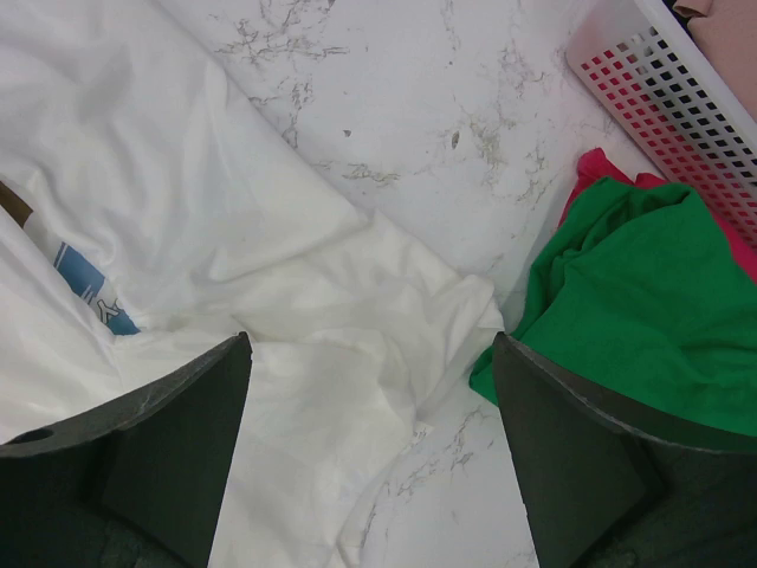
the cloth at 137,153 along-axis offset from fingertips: 5.9 inches
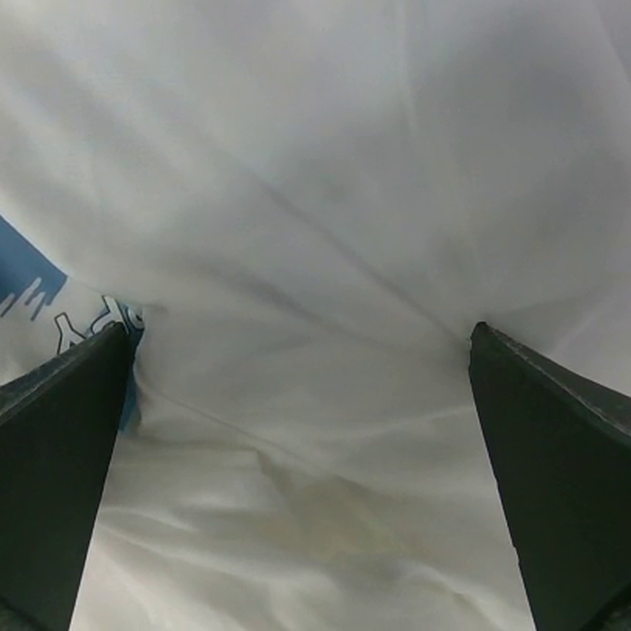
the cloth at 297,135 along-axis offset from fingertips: 1.1 inches
